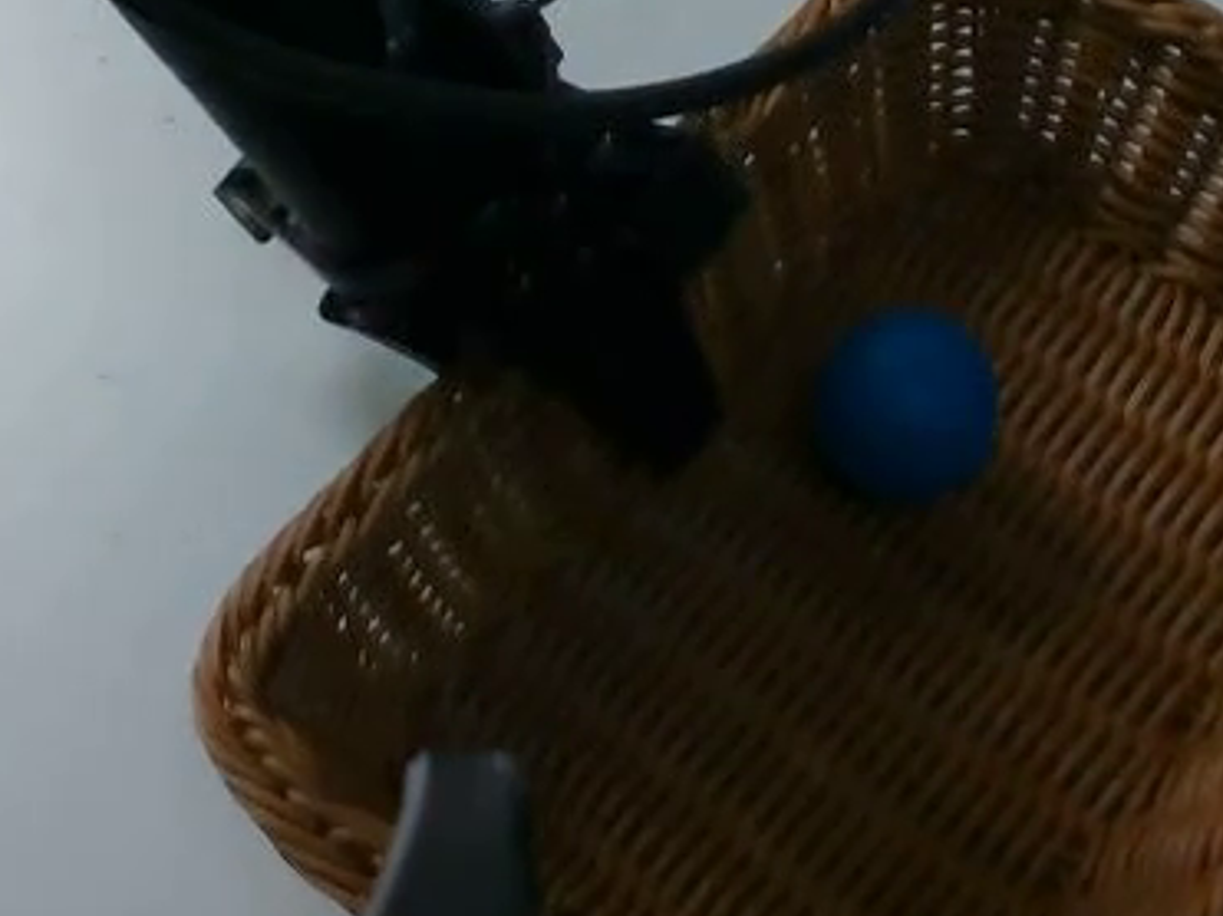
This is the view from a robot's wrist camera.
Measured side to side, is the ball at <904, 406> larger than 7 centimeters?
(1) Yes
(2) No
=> 2
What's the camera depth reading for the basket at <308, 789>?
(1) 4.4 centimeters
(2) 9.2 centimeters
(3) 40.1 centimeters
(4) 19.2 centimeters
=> 3
